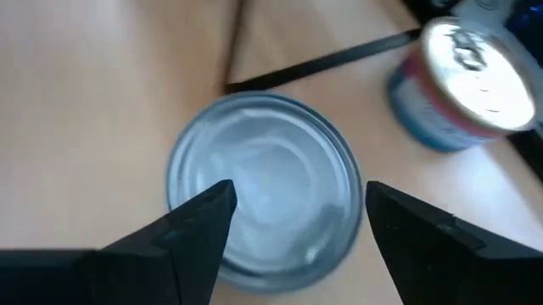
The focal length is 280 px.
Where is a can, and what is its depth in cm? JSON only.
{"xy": [461, 91], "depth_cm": 15.9}
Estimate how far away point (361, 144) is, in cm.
17.4
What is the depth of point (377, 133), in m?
0.181
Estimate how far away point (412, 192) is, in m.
0.171
